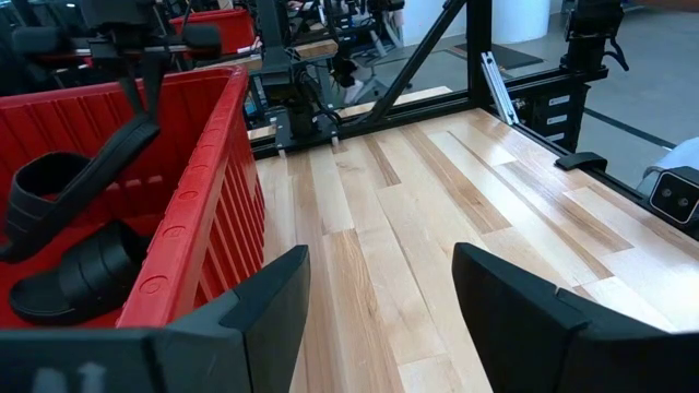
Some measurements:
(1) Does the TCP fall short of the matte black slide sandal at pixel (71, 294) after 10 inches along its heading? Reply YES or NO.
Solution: NO.
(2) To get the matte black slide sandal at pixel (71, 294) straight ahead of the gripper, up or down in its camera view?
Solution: Down, as the camera sees it.
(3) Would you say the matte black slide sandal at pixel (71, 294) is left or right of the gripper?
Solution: My answer: left.
